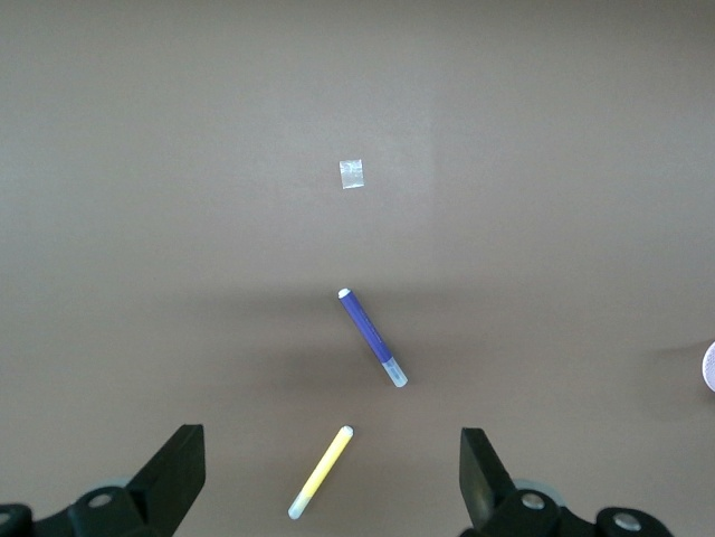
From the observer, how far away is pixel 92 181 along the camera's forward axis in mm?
476

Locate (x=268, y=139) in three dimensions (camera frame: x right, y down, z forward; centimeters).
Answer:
(-10.1, -14.7, 47.4)

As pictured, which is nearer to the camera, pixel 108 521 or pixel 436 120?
pixel 108 521

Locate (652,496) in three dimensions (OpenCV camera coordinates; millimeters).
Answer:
(368, 280, 541)

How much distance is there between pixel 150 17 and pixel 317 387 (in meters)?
0.445

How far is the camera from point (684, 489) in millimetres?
541

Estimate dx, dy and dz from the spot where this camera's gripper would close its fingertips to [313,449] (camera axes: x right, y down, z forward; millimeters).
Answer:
(-47, 150, 359)

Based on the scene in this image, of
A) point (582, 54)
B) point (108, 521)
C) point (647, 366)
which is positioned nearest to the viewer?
point (108, 521)

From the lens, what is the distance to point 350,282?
497 mm

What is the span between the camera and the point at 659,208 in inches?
19.40

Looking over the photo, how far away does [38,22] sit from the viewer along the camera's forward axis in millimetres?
452

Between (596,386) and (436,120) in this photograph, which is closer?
(436,120)

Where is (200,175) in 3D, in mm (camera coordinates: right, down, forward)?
(-178, -109, 478)

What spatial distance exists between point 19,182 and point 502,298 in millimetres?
557

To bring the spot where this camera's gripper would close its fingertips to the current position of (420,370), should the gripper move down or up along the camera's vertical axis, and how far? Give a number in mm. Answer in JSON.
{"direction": "down", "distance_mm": 53}

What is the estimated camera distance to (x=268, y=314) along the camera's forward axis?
50.0 centimetres

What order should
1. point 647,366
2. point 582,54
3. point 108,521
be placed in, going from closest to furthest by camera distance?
point 108,521 → point 582,54 → point 647,366

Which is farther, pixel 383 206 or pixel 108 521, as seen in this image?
pixel 383 206

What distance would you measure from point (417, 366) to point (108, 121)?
441mm

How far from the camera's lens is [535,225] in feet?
1.617

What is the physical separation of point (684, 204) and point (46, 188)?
0.720m

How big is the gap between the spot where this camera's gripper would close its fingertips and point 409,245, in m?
0.348

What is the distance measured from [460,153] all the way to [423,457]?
36.2 centimetres

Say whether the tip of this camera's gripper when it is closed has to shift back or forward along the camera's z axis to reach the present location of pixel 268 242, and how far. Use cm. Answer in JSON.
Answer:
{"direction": "forward", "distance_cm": 32.5}

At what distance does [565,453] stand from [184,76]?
2.047ft

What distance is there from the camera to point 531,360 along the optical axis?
1.686ft

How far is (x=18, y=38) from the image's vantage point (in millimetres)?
454
